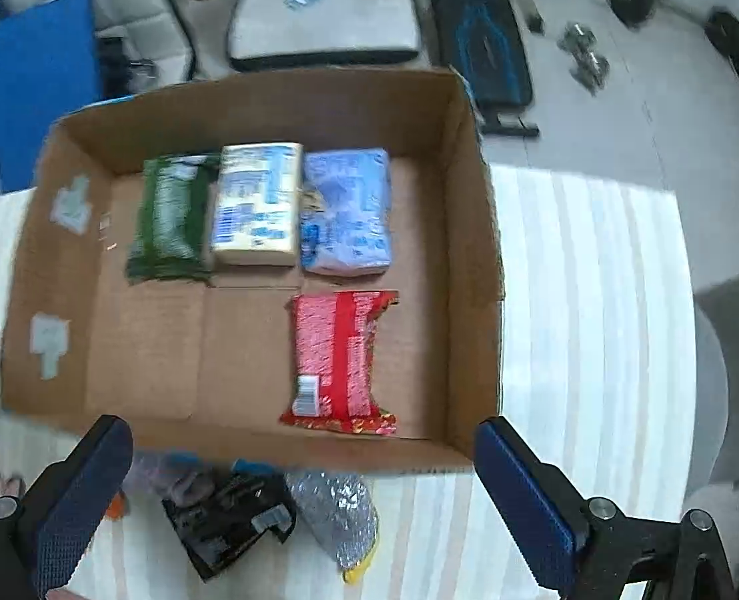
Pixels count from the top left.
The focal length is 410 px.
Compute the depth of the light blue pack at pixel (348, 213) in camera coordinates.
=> About 28.9 centimeters.
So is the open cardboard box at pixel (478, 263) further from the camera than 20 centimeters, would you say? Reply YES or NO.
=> YES
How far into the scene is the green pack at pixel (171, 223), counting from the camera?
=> 28.3 centimeters.
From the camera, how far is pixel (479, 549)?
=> About 29.2 centimeters from the camera.
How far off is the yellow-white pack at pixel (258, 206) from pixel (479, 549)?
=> Estimated: 32.7 centimeters.
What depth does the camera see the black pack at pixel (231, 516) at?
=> Close to 27.4 centimeters.
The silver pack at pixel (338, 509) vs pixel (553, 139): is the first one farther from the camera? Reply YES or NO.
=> NO
